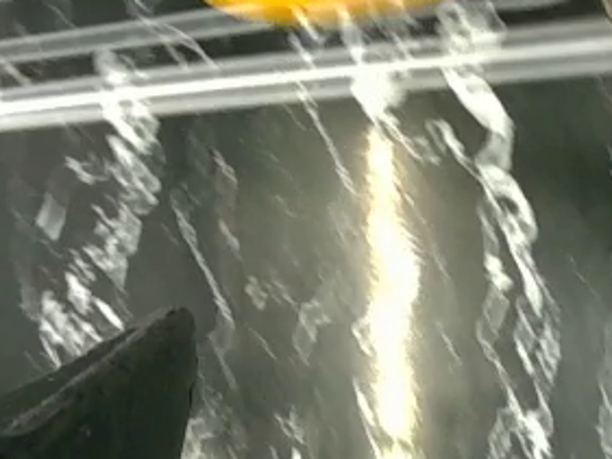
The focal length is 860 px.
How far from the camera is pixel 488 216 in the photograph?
35.0cm

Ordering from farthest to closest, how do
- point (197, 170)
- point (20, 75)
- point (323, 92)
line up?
point (20, 75)
point (197, 170)
point (323, 92)

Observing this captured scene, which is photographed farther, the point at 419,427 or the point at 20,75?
the point at 20,75

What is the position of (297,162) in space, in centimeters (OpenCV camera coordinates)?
(-0.3, -3.0, 38.5)

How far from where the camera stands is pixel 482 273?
1.162 ft

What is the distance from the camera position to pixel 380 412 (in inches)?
15.07

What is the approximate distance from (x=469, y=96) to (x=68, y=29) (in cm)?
20.1

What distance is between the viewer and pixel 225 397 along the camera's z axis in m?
0.417

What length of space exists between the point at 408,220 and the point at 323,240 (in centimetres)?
4.1

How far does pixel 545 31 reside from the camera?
0.330 m

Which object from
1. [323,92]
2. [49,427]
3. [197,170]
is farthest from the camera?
[197,170]

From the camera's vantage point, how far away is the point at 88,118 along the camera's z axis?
43.0cm

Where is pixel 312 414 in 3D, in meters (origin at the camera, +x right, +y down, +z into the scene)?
(0.004, 0.085, 0.398)

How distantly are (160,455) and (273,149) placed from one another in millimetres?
261

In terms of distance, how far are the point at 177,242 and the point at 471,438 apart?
165mm

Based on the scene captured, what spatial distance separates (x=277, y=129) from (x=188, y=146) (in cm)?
4.7

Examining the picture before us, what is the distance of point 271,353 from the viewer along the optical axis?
403mm

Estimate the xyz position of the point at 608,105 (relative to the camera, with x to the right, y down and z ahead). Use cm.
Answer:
(11.9, -4.9, 32.3)

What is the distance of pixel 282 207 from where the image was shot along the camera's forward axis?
391 millimetres

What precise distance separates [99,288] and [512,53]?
23.3 centimetres

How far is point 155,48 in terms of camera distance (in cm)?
40.9

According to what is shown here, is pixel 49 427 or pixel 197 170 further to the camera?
pixel 197 170
